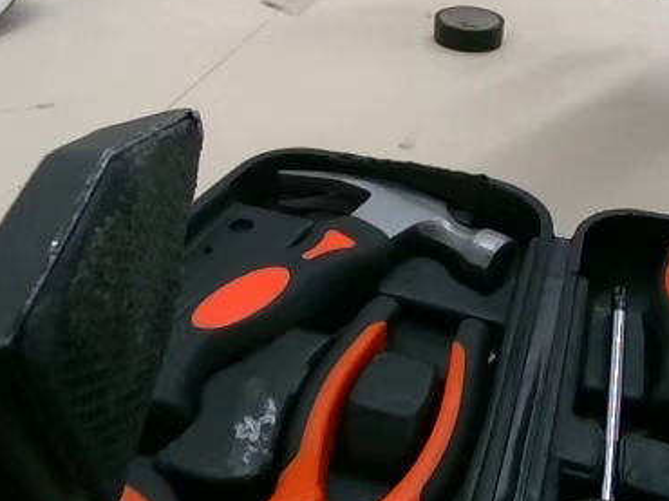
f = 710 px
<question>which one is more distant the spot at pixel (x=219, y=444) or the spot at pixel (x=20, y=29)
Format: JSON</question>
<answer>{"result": "spot at pixel (x=20, y=29)"}</answer>
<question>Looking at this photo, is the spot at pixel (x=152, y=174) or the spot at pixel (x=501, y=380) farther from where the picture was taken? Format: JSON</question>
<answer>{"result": "spot at pixel (x=501, y=380)"}</answer>
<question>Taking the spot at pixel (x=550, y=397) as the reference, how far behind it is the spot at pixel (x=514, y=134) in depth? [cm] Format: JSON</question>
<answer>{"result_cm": 18.9}</answer>
